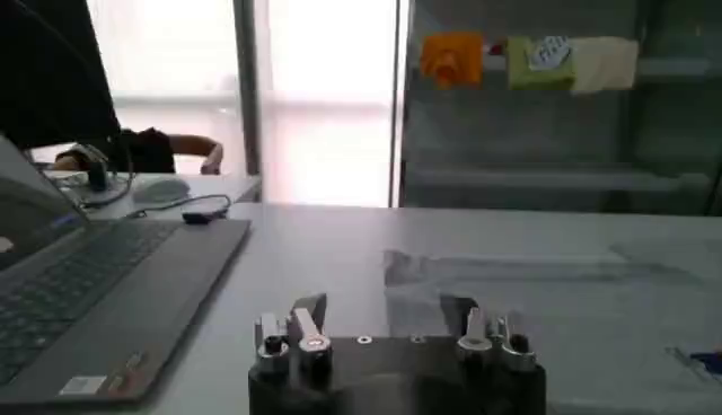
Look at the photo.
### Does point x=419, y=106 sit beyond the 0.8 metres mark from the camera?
yes

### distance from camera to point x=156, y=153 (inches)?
63.5 inches

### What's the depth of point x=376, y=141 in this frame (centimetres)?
176.4 centimetres

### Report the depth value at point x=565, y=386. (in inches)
11.5 inches

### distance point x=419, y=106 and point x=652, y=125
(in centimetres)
85.4 centimetres

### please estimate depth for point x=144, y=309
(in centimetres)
35.9 centimetres

